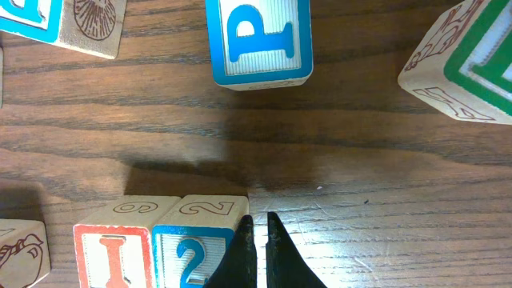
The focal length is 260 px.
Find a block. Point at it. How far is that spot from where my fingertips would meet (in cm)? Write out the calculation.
Where the fingertips would meet: pixel (253, 238), depth ≈ 9.5 cm
Block: pixel (258, 28), depth ≈ 7.4 cm
Forward = object depth − fingertip depth = 7.4 − 9.5 = -2.1 cm
Right of the fingertips ≈ 0.2 cm
Down from the fingertips ≈ -6.8 cm
Total distance = √(forward² + right² + down²) = √((-2.1)² + 0.2² + (-6.8)²) = 7.1 cm
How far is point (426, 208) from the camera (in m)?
0.106
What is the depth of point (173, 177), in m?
0.116
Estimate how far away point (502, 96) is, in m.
0.070
